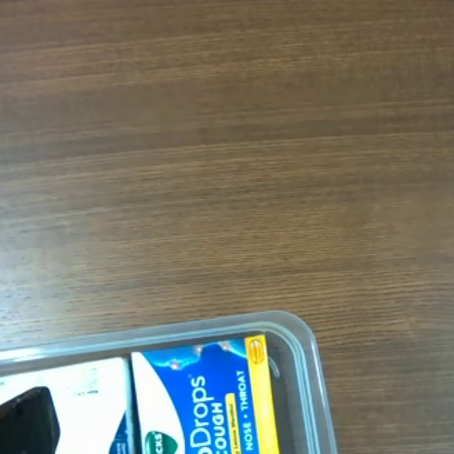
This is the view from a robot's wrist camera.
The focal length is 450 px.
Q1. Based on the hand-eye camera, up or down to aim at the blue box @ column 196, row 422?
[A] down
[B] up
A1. A

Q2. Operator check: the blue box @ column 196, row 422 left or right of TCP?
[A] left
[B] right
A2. A

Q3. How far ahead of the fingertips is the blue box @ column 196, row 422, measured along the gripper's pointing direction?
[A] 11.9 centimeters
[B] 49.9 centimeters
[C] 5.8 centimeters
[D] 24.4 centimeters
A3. A

